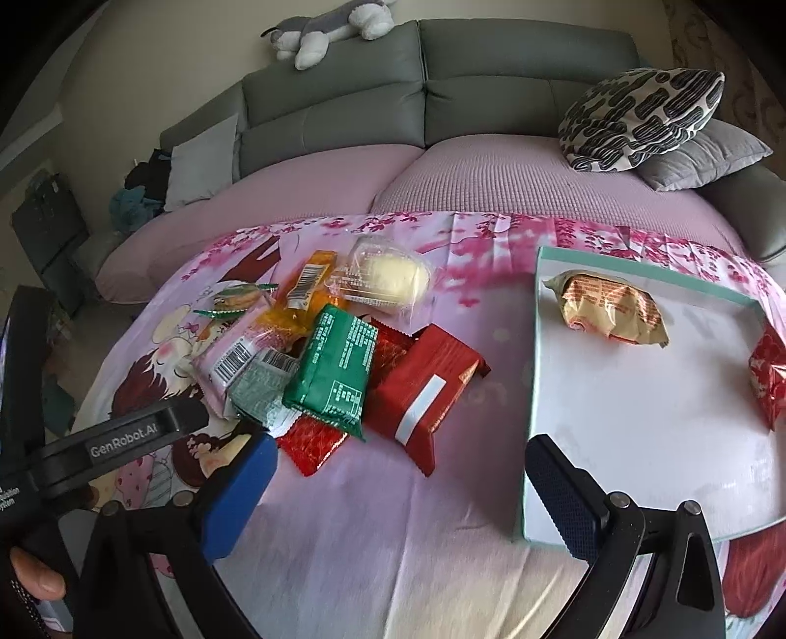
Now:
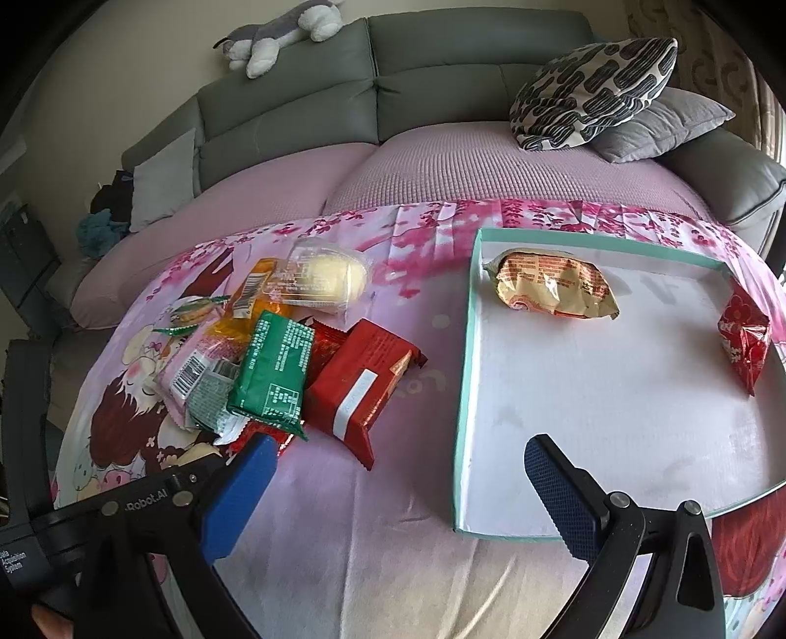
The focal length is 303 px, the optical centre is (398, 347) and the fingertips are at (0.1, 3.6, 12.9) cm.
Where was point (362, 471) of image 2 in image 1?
[420, 476]
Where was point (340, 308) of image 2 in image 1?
[402, 309]
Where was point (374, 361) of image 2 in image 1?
[443, 367]
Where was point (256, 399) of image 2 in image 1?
[318, 396]
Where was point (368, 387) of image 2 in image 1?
[436, 393]
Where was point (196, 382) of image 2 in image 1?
[240, 370]
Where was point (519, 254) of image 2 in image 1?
[584, 277]
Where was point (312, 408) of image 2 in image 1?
[375, 410]
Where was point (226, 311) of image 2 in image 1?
[278, 300]
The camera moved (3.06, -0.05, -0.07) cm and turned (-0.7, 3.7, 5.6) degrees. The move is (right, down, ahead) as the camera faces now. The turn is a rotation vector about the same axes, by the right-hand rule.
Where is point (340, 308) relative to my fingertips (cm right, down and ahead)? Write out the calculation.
Same point in image 1: (402, 309)
Lens distortion: small
Without the rotation = (402, 309) rotated by (0.7, -3.7, -5.6) degrees = (379, 306)
Shift in x = 379 - 340 = 39 px
Pixels from centre = 379 - 398 = -19 px
Depth = (focal length * move right - pixels from centre * move ahead) / shift = (303 * 3.06 - (-19) * (-0.07)) / 39 = (927.18 - 1.33) / 39 = 925.85 / 39 = 23.7 cm
Right of the camera = (x - centre x) * depth / focal length = (340 - 398) * 23.7 / 303 = -4.5 cm
Down from the camera = (y - centre y) * depth / focal length = (308 - 347) * 23.7 / 303 = -3.1 cm
From the fingertips = (right, down, depth) - fingertips = (-4.5, -3.1, 23.7) - (0.1, 3.6, 12.9) = (-4.6, -6.7, 10.8) cm
Between the fingers? no
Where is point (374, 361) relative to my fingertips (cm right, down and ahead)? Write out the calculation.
Same point in image 1: (443, 367)
Lens distortion: small
Without the rotation = (443, 367) rotated by (0.7, -3.7, -5.6) degrees = (425, 360)
Shift in x = 425 - 374 = 51 px
Pixels from centre = 425 - 398 = 27 px
Depth = (focal length * move right - pixels from centre * move ahead) / shift = (303 * 3.06 - 27 * (-0.07)) / 51 = (927.18 - (-1.89)) / 51 = 929.07 / 51 = 18.2 cm
Right of the camera = (x - centre x) * depth / focal length = (374 - 398) * 18.2 / 303 = -1.4 cm
Down from the camera = (y - centre y) * depth / focal length = (361 - 347) * 18.2 / 303 = 0.8 cm
From the fingertips = (right, down, depth) - fingertips = (-1.4, 0.8, 18.2) - (0.1, 3.6, 12.9) = (-1.5, -2.8, 5.3) cm
Between the fingers? no
